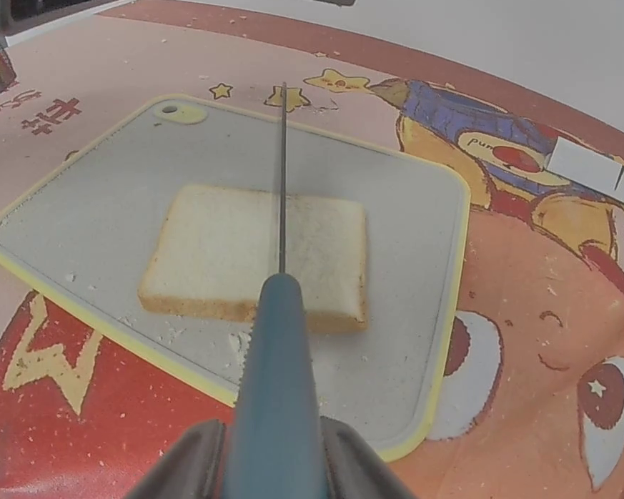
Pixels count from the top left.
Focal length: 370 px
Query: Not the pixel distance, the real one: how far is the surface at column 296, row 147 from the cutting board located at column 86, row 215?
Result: Approximately 5.7 in
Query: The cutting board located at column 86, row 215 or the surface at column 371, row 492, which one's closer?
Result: The surface at column 371, row 492
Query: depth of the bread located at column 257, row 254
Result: Approximately 6.8 in
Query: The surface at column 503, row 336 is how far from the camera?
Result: Approximately 6.7 in
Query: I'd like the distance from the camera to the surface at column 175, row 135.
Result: Approximately 10.0 in
